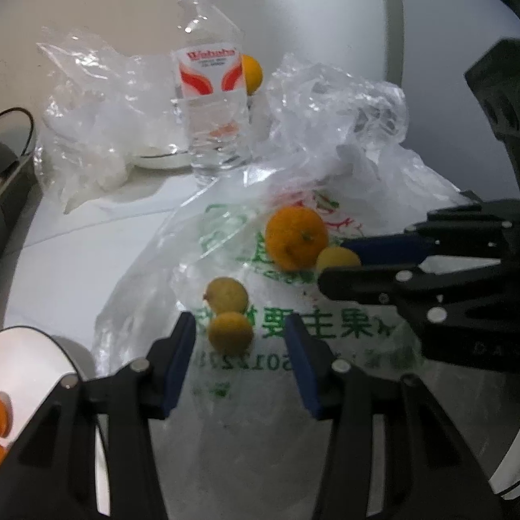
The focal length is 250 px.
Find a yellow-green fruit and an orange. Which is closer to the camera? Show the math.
Yellow-green fruit: pixel (230, 333), depth ~ 12.4 cm
Orange: pixel (297, 235), depth ~ 15.0 cm
Comparison: 12.4 < 15.0
Closer: yellow-green fruit
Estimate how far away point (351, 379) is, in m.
0.067
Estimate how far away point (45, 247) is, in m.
0.227
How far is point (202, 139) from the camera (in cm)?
20.2
